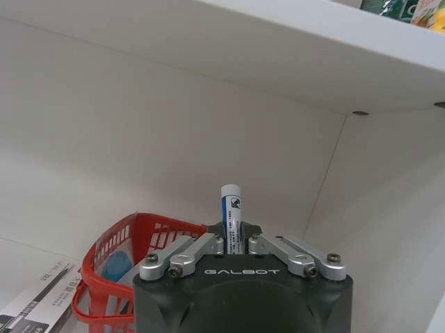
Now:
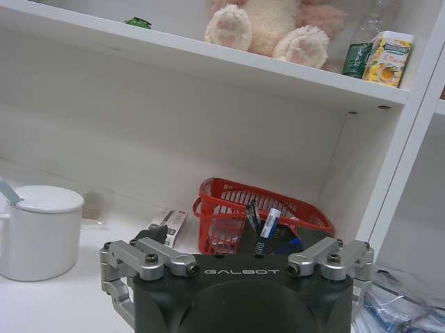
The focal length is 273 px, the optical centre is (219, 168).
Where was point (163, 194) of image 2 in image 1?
[63, 235]
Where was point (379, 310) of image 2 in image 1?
out of view
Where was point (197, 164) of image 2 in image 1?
[114, 188]
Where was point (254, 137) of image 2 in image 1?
[204, 147]
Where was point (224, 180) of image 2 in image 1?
[155, 216]
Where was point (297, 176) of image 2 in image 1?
[270, 209]
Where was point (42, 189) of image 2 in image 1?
out of view
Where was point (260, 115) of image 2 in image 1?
[212, 113]
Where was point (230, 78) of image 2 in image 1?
[150, 43]
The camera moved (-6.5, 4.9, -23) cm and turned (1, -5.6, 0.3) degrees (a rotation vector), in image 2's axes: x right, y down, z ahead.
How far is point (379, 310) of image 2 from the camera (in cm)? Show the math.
In image 1: out of view, so can't triangulate
Depth by eye ≈ 40.4 cm
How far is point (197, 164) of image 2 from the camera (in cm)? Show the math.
In image 1: (114, 188)
Lens distortion: small
With the camera's turn undone = (114, 188) rotated by (-1, 5.6, -0.3) degrees = (144, 193)
Disparity in x = 144 − 197 = -53 px
Pixels from centre = 144 − 219 = -75 px
Depth = (focal length × move right − pixels from centre × move ahead) / disparity = (273 × (-6.5) − (-75) × (-23)) / (-53) = (-1774.5 − 1725) / (-53) = -3499.5 / (-53) = 66.0 cm
